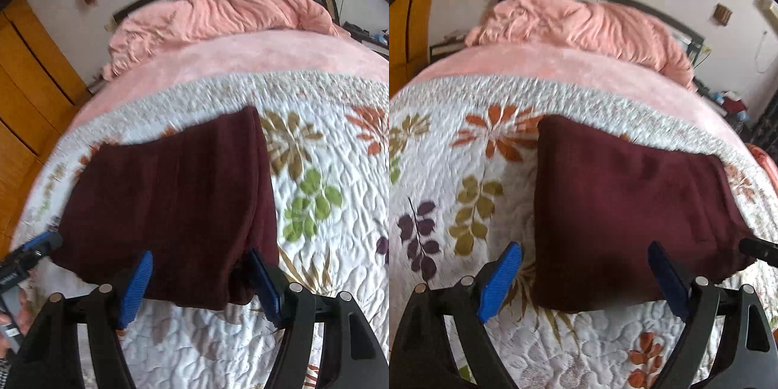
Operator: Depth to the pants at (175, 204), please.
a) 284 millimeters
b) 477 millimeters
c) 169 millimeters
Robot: c
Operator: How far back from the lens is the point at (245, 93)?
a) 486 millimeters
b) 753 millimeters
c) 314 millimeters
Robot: c
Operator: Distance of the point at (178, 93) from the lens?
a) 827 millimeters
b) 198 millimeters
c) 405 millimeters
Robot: c
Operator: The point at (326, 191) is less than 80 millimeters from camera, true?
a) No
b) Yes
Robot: a
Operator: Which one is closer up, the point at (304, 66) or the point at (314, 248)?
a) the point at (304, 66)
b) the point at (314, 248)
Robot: b
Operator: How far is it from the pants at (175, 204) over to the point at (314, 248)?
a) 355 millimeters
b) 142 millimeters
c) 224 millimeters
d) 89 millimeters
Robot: b
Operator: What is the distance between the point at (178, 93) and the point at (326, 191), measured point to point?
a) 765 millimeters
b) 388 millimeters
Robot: b
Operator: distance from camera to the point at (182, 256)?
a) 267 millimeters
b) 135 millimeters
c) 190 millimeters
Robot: b
